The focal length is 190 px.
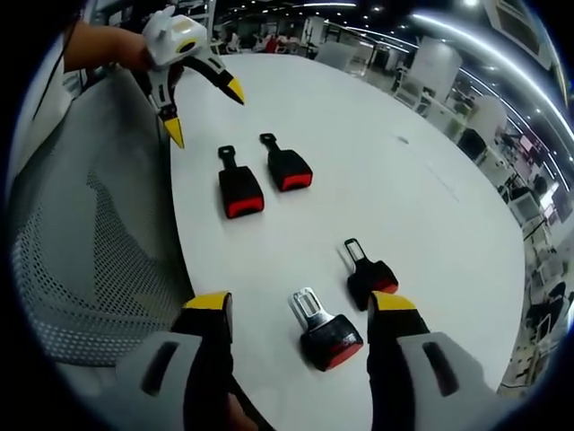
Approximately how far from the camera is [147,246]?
186mm

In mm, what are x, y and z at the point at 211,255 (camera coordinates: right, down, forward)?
(-95, 45, 206)

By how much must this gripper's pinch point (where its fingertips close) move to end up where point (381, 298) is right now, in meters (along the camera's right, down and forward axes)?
(0.045, -0.017, -0.036)

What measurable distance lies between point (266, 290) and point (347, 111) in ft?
1.868

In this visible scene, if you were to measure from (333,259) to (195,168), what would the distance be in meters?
0.260

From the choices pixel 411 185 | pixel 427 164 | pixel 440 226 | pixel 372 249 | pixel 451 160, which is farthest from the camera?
pixel 451 160

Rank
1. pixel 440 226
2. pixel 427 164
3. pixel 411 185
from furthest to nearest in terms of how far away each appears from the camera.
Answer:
pixel 427 164 → pixel 411 185 → pixel 440 226

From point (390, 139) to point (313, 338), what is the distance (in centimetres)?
56.8

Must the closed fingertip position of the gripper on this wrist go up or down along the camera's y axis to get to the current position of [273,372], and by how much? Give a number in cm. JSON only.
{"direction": "down", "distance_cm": 9.1}

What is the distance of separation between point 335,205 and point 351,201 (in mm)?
33

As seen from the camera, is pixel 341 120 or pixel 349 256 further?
pixel 341 120

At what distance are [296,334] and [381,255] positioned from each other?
16.2 centimetres

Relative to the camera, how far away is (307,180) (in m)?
0.283

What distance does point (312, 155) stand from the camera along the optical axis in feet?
1.184

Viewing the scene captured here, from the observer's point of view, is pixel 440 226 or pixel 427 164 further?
pixel 427 164

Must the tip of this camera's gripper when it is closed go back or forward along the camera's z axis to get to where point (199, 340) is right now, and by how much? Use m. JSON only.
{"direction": "back", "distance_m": 0.068}

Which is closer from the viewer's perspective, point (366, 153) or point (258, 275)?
point (258, 275)

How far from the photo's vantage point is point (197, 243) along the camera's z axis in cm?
21.1

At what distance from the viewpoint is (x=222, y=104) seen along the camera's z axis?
43.6cm

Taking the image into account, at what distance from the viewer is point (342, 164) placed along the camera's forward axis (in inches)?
14.37

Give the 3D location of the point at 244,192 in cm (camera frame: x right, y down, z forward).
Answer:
(-6.0, -3.0, 23.1)

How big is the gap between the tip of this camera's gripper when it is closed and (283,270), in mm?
89

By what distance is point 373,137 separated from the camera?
1.546 feet

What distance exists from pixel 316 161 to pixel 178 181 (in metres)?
0.249

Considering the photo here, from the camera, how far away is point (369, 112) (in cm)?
57.9

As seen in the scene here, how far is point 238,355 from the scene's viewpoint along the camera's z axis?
0.477 feet

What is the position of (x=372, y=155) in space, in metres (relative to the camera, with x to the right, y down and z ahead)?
(0.194, -0.147, 0.417)
